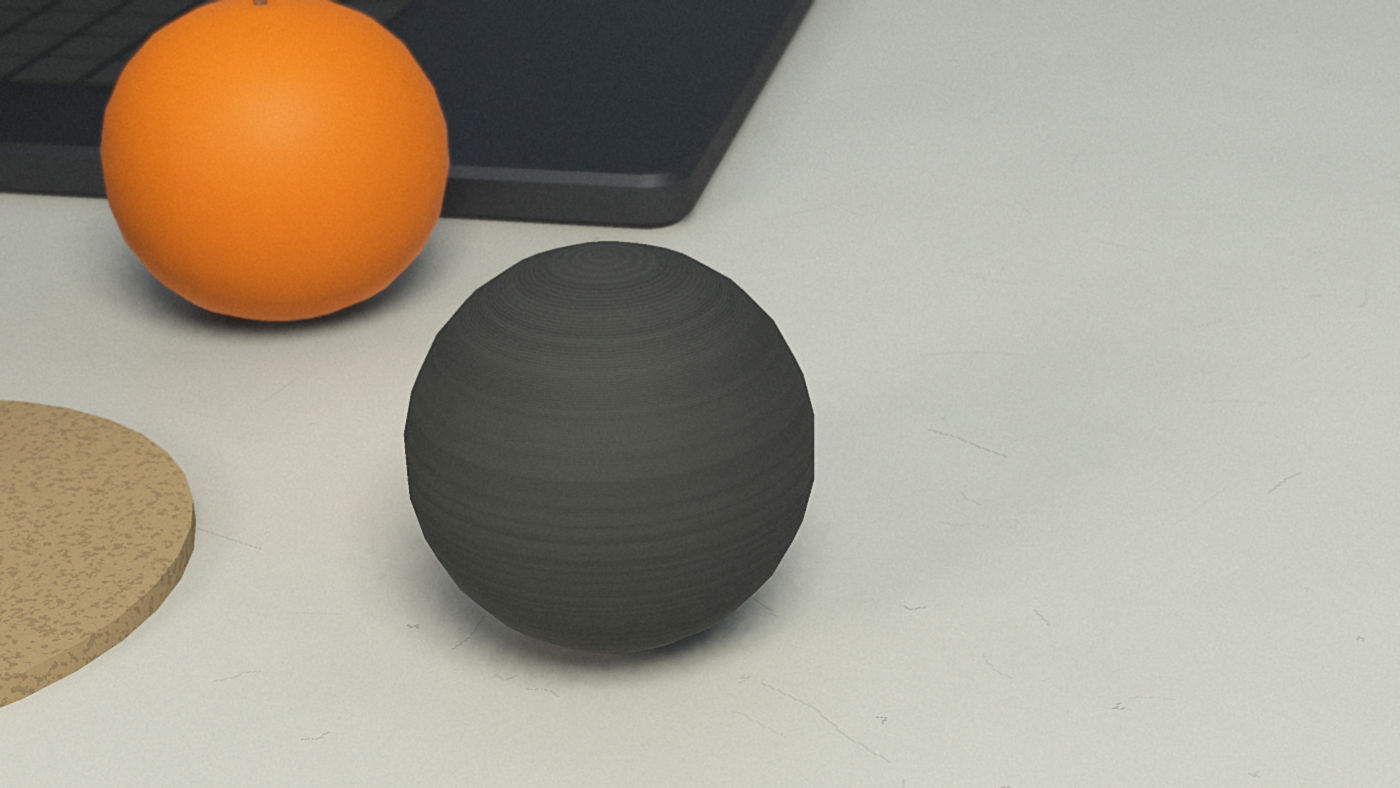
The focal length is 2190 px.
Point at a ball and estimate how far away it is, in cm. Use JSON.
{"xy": [610, 446], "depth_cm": 27.5}
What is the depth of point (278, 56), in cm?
38.6
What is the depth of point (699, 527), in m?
0.280
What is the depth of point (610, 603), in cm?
28.3
